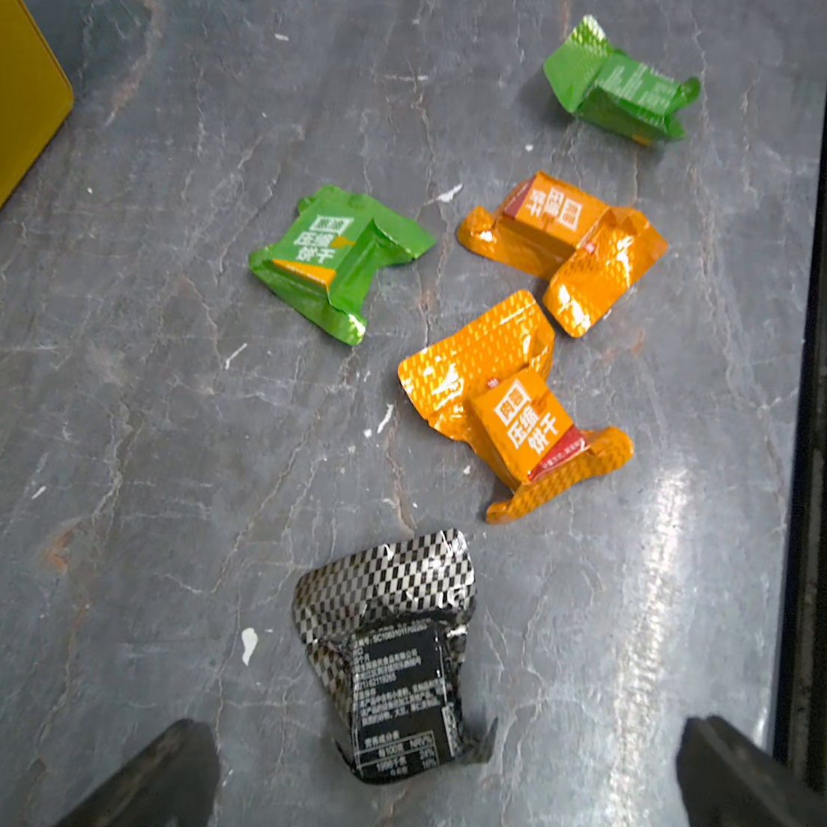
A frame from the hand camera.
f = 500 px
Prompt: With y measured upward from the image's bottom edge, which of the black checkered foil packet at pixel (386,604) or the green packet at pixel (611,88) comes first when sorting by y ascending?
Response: the black checkered foil packet

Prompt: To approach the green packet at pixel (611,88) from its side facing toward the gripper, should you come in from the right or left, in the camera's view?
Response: left

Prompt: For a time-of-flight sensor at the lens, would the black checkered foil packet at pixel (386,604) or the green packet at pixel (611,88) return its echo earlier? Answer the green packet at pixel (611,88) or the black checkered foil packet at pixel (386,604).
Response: the black checkered foil packet

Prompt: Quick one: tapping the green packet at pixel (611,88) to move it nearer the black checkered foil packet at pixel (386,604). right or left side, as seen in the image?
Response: right

